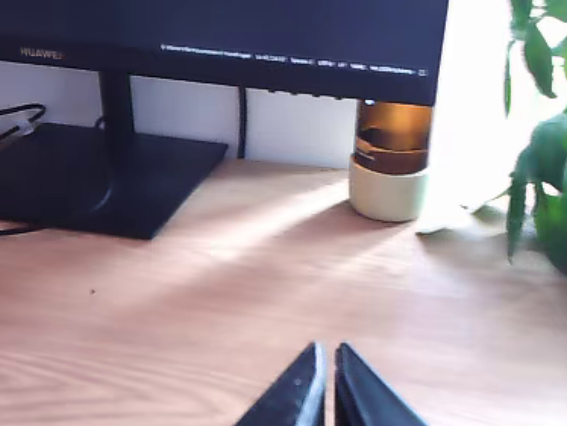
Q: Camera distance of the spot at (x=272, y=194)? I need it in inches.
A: Around 21.7 inches
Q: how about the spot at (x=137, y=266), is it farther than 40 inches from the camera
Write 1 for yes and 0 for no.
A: 0
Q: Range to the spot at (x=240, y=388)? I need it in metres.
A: Around 0.344 metres
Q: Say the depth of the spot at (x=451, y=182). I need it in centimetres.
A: Around 58.7 centimetres
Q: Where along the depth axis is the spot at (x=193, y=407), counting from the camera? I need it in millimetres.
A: Around 332 millimetres
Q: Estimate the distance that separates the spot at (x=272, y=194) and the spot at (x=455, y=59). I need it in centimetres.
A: Around 19.1 centimetres
